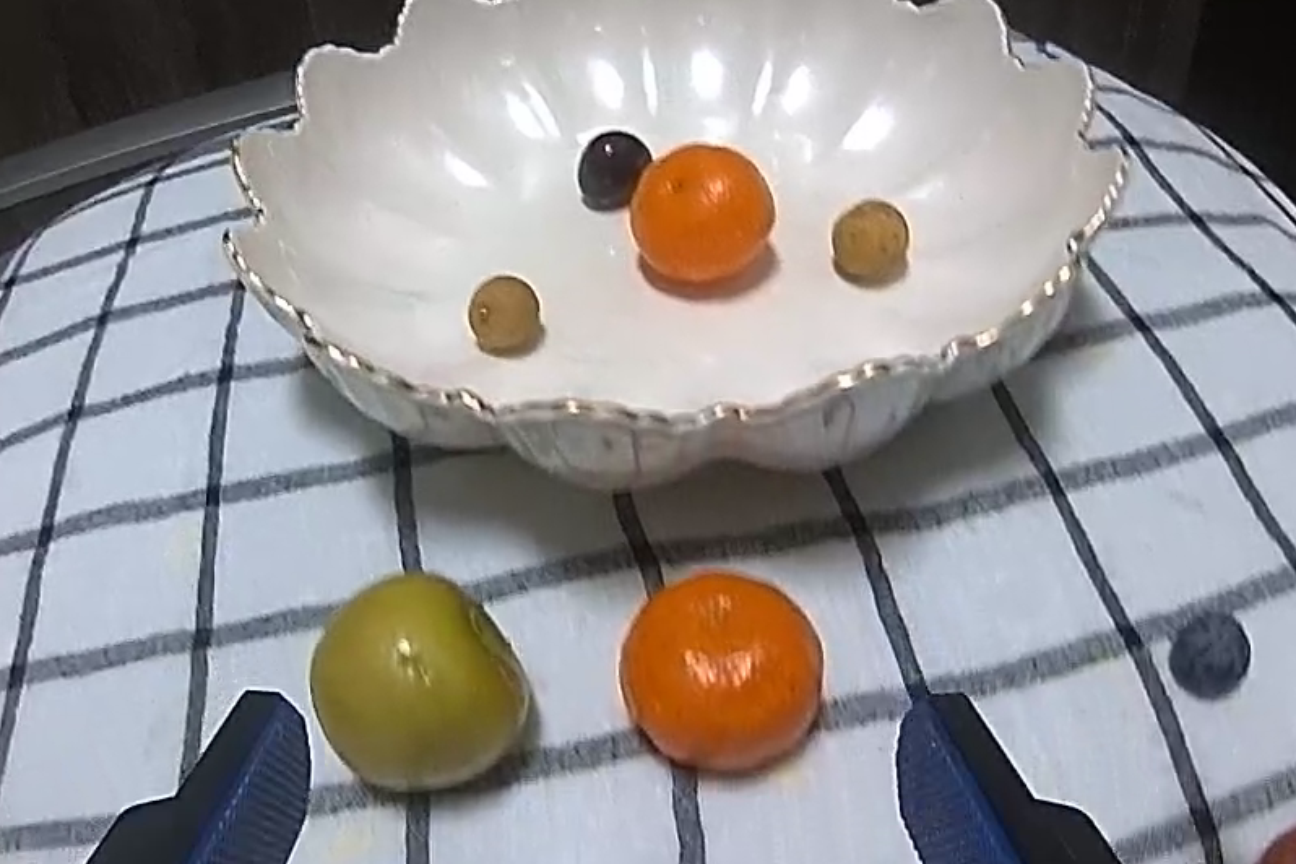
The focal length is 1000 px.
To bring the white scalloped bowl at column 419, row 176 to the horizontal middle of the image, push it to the right.
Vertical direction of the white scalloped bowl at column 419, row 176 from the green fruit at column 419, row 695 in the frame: up
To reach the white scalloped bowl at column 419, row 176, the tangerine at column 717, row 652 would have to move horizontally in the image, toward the left.
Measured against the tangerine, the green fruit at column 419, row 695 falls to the left in the image.
